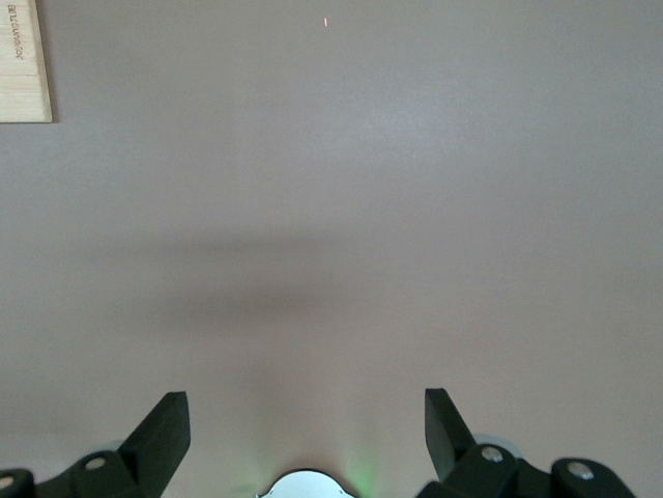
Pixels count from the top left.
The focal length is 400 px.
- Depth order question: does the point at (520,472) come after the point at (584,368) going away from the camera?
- No.
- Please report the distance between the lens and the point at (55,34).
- 581 mm.
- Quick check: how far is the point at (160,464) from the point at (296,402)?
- 602 mm.
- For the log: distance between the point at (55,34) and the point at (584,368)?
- 983 mm.
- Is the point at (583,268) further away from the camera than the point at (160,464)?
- Yes.
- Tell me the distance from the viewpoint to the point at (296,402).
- 693 mm.
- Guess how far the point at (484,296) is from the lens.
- 651 mm.
